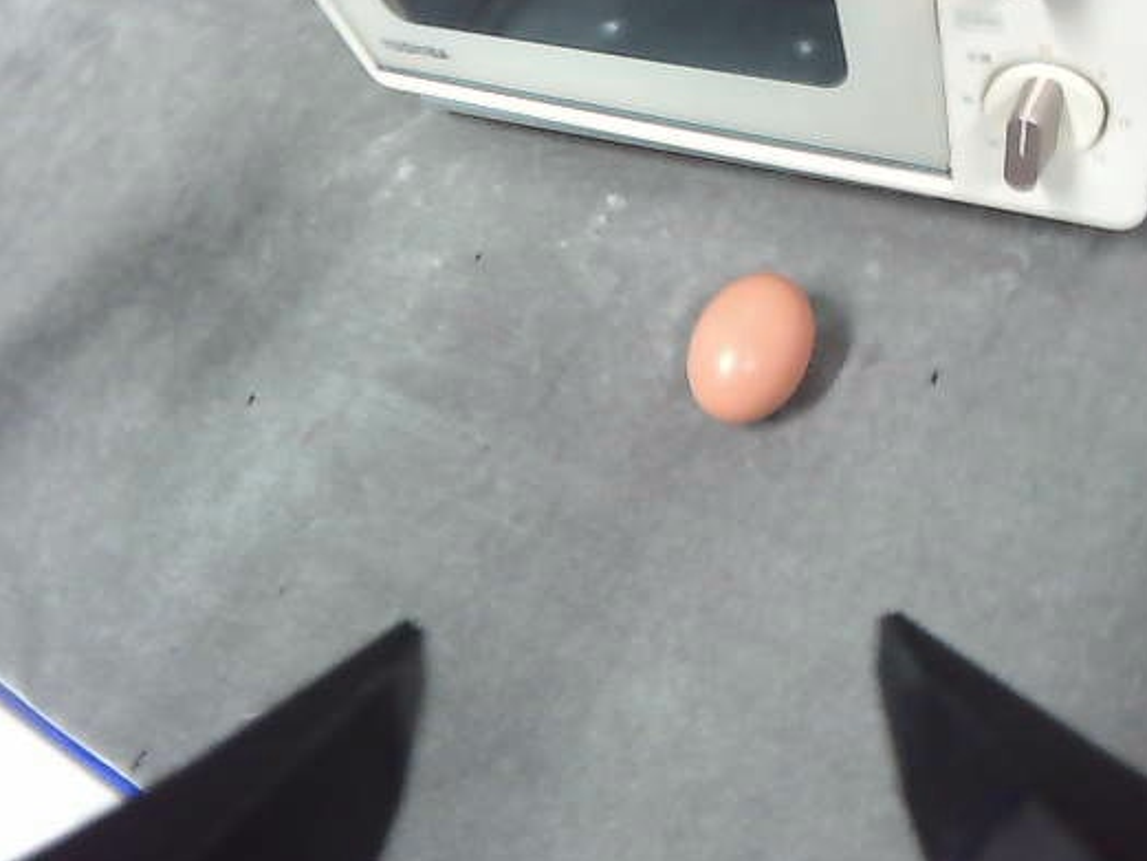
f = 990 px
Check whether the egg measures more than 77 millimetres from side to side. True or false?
false
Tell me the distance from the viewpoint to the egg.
344 millimetres
